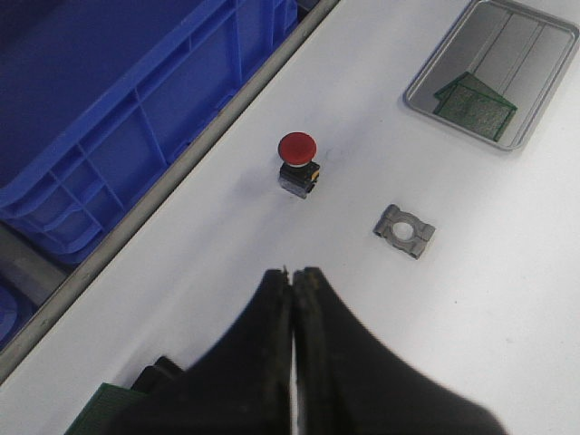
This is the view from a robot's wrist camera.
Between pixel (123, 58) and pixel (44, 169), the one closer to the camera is pixel (44, 169).
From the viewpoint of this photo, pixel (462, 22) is 60.6 cm away.
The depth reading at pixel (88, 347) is 43.7 cm.
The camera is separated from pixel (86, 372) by 42.7 cm.
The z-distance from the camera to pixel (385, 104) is 55.5 cm.
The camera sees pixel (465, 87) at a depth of 55.6 cm.
